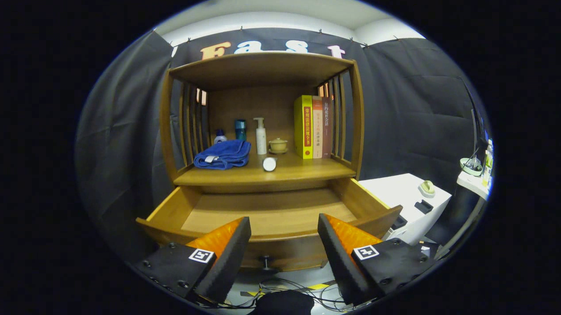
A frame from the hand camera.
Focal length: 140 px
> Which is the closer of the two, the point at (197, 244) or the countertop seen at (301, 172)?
point at (197, 244)
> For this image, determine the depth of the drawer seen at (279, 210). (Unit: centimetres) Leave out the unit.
43.2
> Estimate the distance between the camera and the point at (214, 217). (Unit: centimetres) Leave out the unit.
37.7
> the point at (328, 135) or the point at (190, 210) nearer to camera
point at (190, 210)
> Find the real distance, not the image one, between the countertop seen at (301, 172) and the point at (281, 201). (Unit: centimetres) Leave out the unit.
14.7
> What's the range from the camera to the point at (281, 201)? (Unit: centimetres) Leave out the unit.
47.5
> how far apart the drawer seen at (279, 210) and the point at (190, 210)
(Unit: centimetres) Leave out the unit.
30.1
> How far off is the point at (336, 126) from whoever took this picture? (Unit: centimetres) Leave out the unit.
51.4
